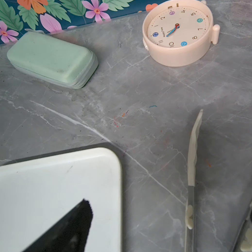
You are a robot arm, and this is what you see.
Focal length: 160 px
Which sits closer to the camera, point (238, 193) or the white tray located at (39, 189), in this frame?
=> Point (238, 193) is closer to the camera.
what is distance of point (27, 192) to the camera
(in millimetres)
=> About 281 mm.
Tell me the distance from the viewpoint to point (52, 206). (in millimetres)
=> Maybe 257 mm.
If I drew a straight line from the white tray located at (39, 189) to point (52, 206), how long would it be? (in millimetres)
=> roughly 34 mm
Tell me which of point (217, 196) and point (197, 15) sits nearer to the lens.
=> Point (217, 196) is closer to the camera.
Let me know the depth of point (226, 45). (in millimetres)
=> Close to 248 mm.
